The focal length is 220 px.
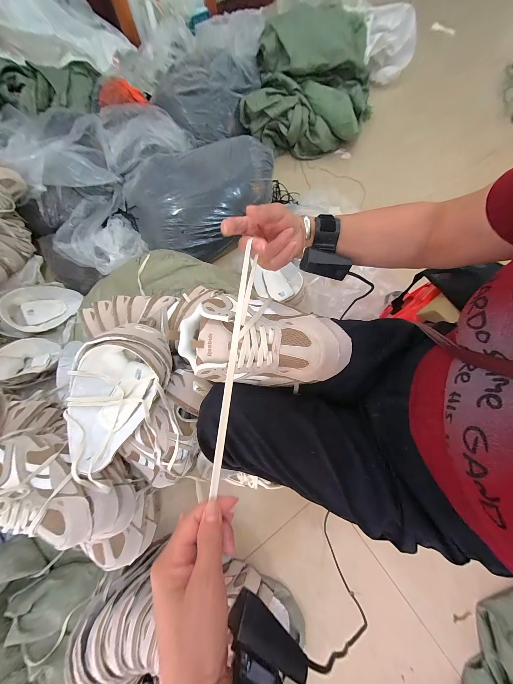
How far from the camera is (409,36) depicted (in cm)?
122.7

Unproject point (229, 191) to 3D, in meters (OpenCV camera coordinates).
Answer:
(-0.096, -0.537, 0.782)

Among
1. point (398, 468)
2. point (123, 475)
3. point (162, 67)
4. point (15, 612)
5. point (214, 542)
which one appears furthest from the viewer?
point (162, 67)

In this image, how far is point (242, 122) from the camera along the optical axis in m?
0.934

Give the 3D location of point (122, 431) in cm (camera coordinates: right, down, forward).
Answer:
(-24.0, 16.0, 39.1)

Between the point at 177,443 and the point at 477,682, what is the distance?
0.898 meters

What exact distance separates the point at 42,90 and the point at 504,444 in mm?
1702

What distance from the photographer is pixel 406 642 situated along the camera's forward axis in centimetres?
54.4

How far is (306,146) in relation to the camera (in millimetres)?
1025

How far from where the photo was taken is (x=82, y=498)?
0.383m

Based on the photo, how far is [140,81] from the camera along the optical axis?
109.6cm

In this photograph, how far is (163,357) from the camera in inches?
16.37

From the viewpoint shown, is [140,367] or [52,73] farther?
[52,73]

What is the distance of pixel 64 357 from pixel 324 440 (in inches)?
28.02

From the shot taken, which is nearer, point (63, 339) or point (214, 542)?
point (214, 542)

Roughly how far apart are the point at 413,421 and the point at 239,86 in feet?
4.306

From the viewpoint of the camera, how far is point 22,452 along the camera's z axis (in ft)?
1.244

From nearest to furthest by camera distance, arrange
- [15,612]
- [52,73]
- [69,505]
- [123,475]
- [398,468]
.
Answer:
[398,468], [69,505], [123,475], [15,612], [52,73]

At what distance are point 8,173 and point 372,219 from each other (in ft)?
3.676

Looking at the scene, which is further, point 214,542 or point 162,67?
point 162,67

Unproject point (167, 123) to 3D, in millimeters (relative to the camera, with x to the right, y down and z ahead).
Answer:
(-351, -860, 861)

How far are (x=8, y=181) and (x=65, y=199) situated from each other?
15.1 cm

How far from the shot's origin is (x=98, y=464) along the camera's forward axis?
390mm
